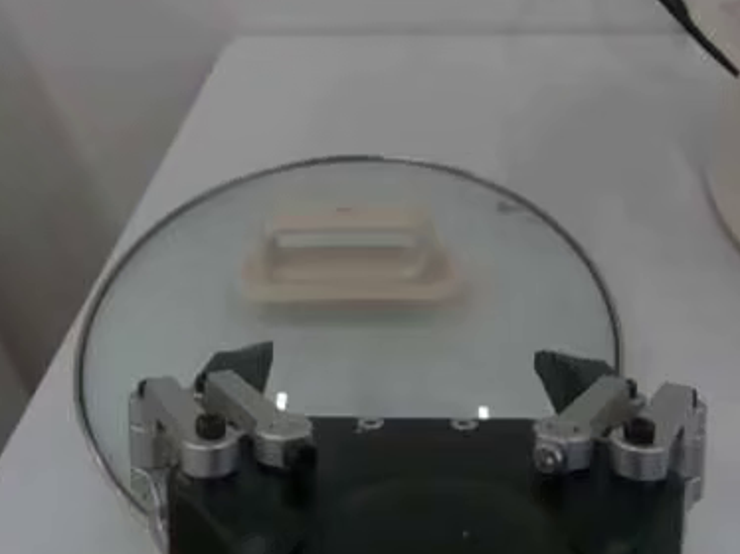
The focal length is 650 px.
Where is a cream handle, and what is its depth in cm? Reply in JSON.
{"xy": [353, 266], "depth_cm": 33.0}
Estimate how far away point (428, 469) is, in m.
0.141
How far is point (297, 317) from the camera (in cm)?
34.9
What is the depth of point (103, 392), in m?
0.313
